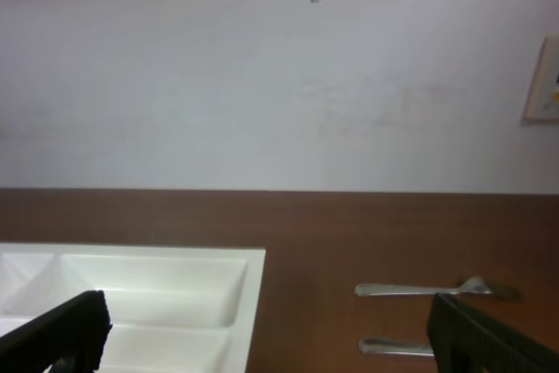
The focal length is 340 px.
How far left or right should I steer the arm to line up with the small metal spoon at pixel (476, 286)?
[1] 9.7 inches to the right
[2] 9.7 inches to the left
1

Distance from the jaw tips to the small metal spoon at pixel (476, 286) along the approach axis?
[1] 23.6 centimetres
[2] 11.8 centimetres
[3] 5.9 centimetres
1

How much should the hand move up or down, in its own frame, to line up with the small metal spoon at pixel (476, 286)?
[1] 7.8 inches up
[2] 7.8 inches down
2

